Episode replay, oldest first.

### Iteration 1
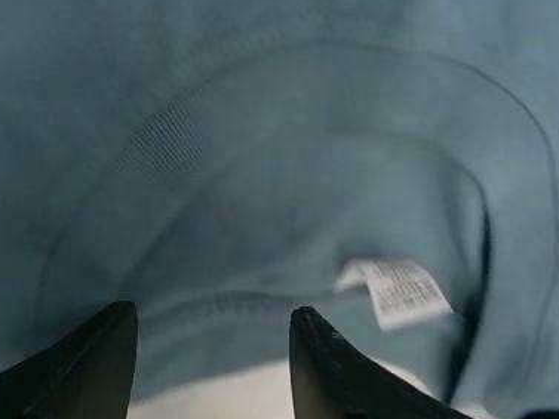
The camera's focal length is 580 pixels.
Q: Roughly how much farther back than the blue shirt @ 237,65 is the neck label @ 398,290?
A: 3.4 cm

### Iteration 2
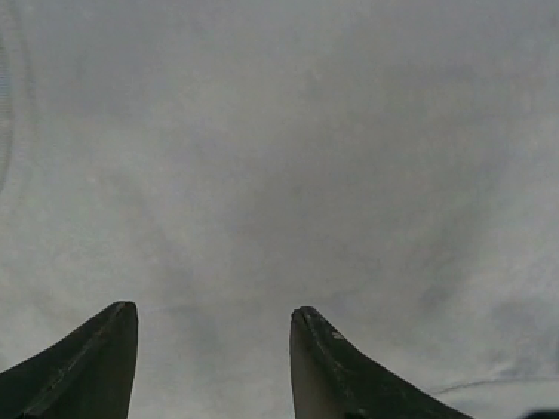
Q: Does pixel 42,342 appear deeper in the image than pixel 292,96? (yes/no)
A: yes
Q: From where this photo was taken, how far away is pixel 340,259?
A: 22.7 cm

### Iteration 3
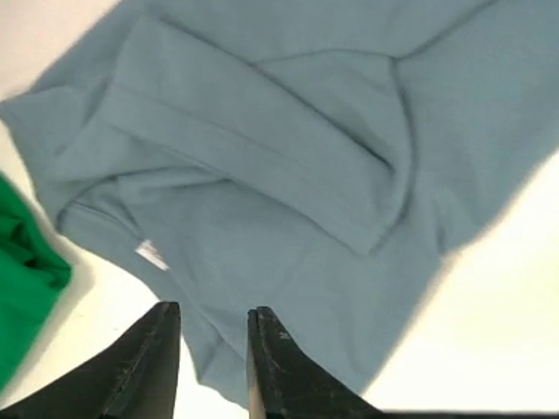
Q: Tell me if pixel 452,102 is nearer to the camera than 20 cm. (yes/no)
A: no

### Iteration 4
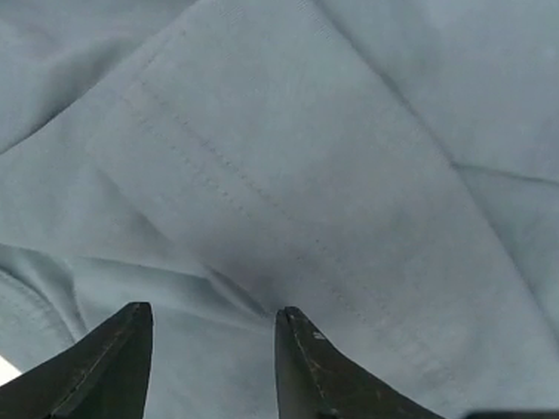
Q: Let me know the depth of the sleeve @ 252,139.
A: 15.6 cm
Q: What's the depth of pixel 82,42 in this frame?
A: 16.9 cm

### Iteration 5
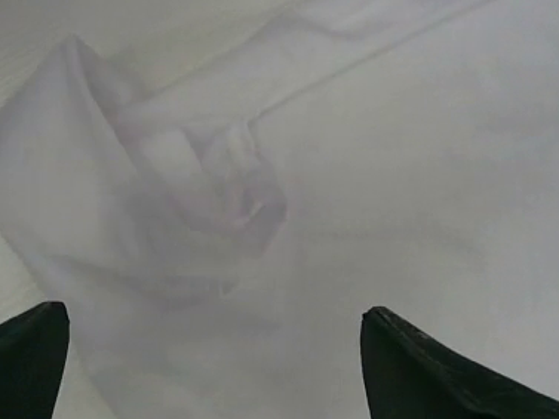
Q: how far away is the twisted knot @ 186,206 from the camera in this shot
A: 24.7 cm
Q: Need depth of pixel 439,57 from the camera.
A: 27.8 cm
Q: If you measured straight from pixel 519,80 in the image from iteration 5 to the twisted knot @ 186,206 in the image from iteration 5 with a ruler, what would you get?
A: 17.1 cm
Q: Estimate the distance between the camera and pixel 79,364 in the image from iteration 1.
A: 9.6 cm
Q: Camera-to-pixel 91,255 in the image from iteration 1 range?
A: 14.2 cm
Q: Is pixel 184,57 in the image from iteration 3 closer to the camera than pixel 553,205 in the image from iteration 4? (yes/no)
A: no
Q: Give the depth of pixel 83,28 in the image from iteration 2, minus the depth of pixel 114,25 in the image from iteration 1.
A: 5.9 cm
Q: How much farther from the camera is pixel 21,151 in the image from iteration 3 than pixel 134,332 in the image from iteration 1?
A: 26.3 cm
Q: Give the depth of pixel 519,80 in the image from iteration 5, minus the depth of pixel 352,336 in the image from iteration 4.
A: 12.4 cm
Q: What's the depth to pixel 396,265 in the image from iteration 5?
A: 27.9 cm
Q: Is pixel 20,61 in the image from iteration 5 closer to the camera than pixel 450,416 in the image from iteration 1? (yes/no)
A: no
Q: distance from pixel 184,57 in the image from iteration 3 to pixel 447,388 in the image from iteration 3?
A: 25.6 cm
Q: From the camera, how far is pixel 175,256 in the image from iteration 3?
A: 37.6 cm
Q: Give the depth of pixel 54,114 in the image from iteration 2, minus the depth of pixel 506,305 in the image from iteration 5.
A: -10.2 cm
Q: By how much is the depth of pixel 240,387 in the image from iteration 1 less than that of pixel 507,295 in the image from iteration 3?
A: 16.3 cm
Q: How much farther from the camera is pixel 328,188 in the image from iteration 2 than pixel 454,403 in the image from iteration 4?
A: 4.3 cm
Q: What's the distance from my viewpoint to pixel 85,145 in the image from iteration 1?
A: 13.3 cm
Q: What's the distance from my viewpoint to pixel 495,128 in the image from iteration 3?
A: 33.6 cm
